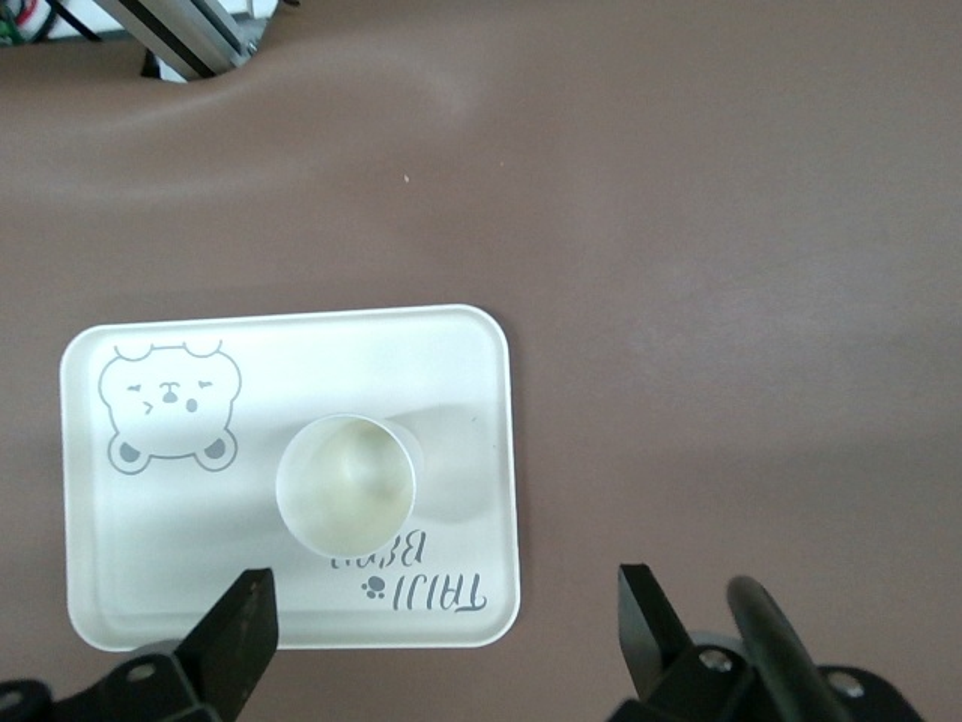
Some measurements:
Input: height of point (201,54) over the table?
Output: roughly 34 mm
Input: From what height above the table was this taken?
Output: roughly 386 mm
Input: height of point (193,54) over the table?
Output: roughly 36 mm
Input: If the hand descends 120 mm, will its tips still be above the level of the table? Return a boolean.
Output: true
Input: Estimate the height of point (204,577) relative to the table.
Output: roughly 0 mm
